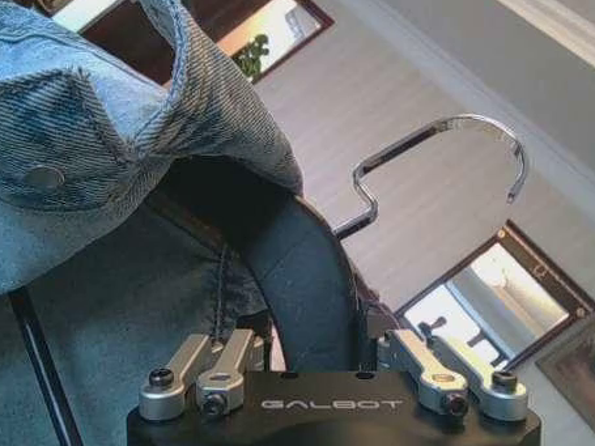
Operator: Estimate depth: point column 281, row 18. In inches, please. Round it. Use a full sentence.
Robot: Point column 281, row 18 appears at a camera distance of 195 in.
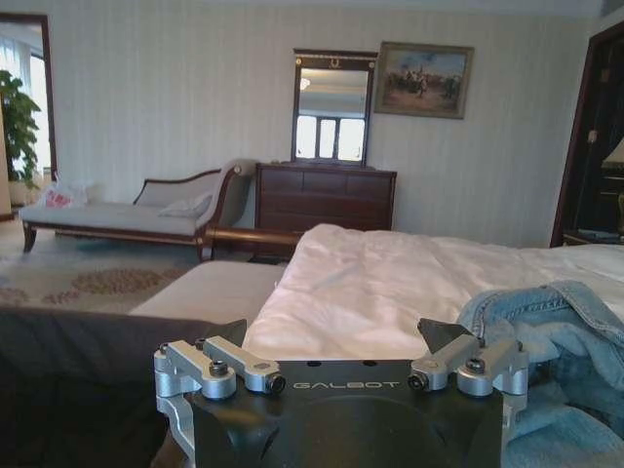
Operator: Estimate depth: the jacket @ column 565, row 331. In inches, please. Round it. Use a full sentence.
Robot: The jacket @ column 565, row 331 appears at a camera distance of 14 in.
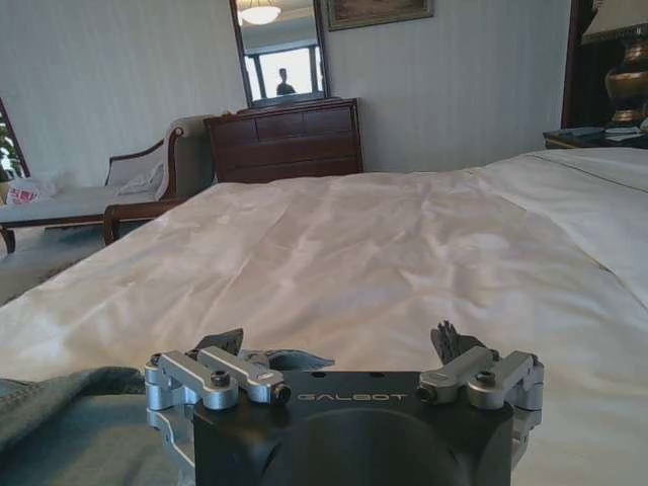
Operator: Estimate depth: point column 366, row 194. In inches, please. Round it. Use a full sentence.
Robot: Point column 366, row 194 appears at a camera distance of 48 in.
